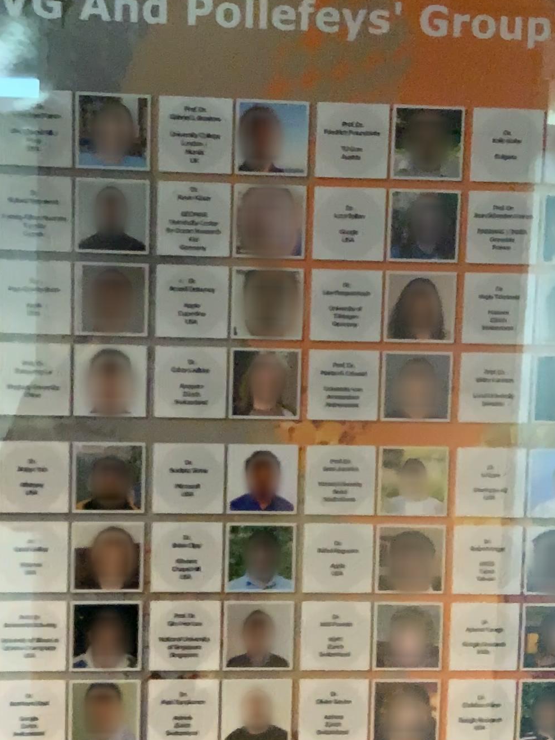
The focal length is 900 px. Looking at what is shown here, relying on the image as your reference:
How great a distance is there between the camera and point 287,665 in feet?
3.00

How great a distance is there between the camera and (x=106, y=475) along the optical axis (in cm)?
88

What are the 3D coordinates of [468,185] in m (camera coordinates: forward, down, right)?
(0.90, -0.18, 0.19)

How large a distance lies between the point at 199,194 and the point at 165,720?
1.72 feet

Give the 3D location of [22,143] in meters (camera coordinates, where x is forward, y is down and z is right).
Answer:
(0.85, -0.22, -0.24)

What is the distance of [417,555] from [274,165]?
42 centimetres

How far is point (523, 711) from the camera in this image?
0.94m

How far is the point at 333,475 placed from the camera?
90cm

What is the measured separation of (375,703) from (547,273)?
1.54 ft

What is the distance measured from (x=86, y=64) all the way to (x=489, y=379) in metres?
0.50

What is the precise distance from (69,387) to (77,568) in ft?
0.59

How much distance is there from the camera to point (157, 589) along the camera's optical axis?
35.3 inches

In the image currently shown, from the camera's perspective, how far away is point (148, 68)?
0.86 meters

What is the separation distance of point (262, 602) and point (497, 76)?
57 cm

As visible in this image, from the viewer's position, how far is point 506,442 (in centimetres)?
92

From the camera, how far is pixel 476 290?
2.97 feet

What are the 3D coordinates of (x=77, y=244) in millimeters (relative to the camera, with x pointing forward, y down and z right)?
(863, -121, -193)

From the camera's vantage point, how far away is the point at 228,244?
2.88 feet
